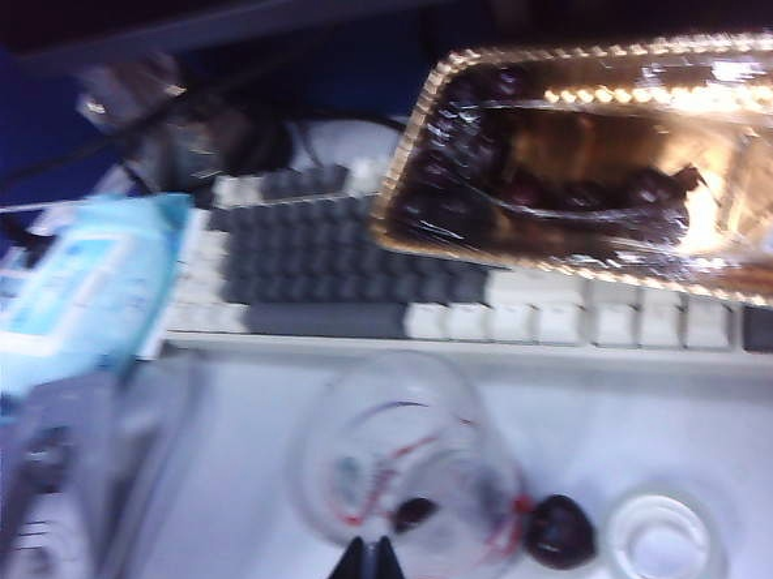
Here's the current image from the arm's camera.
can see the cherry: Yes
